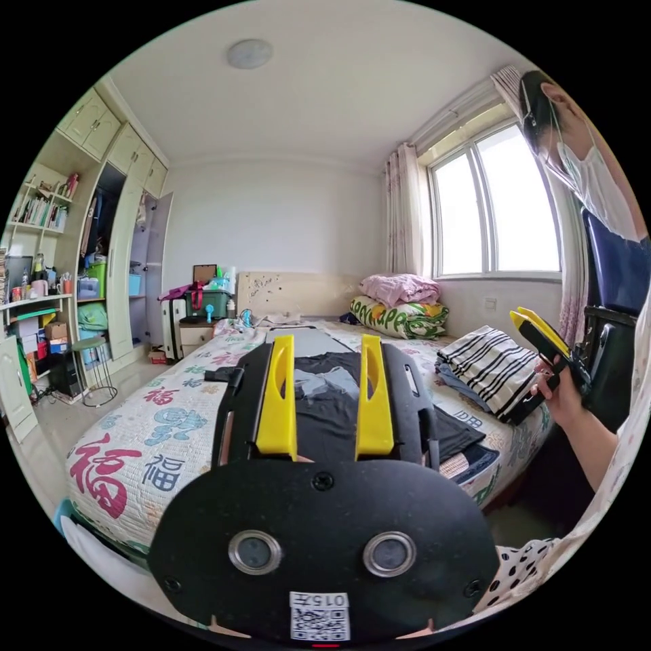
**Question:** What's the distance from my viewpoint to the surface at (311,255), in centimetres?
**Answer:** About 331.8 cm.

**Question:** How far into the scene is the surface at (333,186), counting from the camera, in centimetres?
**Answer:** About 314.3 cm.

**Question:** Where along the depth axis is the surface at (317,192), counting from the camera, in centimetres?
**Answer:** About 310.9 cm.

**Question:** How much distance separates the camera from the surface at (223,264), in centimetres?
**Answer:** About 301.4 cm.

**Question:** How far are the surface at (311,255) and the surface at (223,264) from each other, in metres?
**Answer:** About 1.623 m.

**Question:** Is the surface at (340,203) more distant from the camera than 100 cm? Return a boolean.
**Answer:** True

